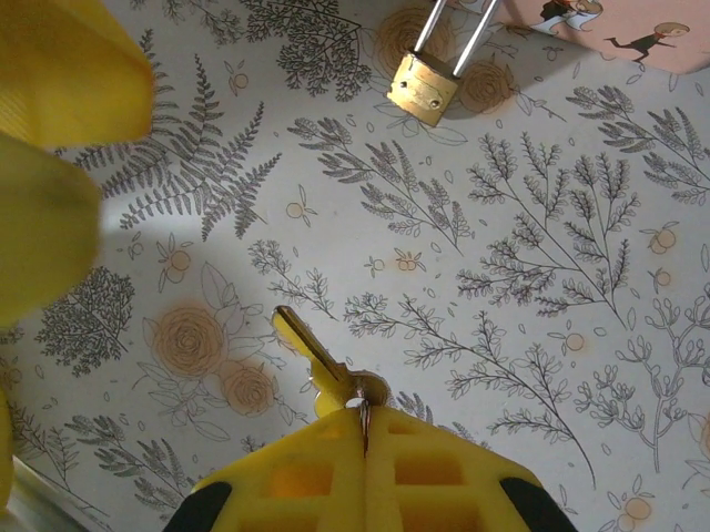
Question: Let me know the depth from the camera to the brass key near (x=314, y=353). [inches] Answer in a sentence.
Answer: From where the picture was taken, the brass key near (x=314, y=353) is about 3.4 in away.

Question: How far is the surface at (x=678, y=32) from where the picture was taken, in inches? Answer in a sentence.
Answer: Measured from the camera, the surface at (x=678, y=32) is 7.2 in away.

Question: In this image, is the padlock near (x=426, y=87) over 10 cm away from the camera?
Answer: yes

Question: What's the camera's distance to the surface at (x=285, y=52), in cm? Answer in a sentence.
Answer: The z-distance from the camera to the surface at (x=285, y=52) is 22.4 cm.

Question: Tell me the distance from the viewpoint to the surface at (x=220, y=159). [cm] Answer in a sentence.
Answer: The surface at (x=220, y=159) has a depth from the camera of 22.8 cm.

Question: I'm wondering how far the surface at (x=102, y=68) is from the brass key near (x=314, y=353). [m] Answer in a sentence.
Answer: The surface at (x=102, y=68) lies at a distance from the brass key near (x=314, y=353) of about 0.066 m.

